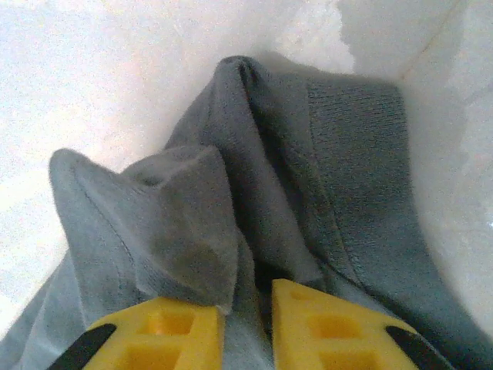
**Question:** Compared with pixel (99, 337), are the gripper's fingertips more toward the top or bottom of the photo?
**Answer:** The gripper's fingertips are closer to the top edge than pixel (99, 337).

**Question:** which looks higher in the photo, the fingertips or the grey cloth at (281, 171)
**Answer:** The grey cloth at (281, 171) is higher in the photo.

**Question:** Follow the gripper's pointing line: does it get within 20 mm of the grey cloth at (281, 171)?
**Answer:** No

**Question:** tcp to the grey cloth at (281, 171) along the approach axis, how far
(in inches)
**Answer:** The along-axis distance from the fingertips to the grey cloth at (281, 171) works out to 0.6 in.

